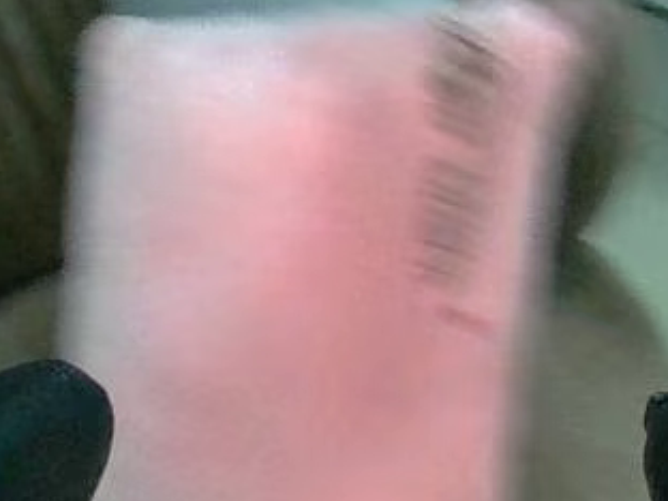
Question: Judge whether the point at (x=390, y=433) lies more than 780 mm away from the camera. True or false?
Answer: false

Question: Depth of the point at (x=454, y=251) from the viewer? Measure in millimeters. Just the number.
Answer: 438

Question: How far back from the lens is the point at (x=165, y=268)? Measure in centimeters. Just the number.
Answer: 44.6

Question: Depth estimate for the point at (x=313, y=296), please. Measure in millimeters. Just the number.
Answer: 434

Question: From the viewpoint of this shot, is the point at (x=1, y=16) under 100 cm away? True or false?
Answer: true

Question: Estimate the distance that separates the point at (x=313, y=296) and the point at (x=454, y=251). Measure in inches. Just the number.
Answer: 2.9

